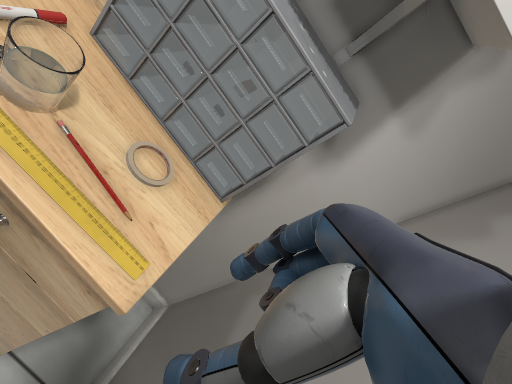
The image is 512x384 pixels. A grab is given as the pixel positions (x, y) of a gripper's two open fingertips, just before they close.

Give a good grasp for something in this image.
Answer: [[159, 172], [173, 187]]

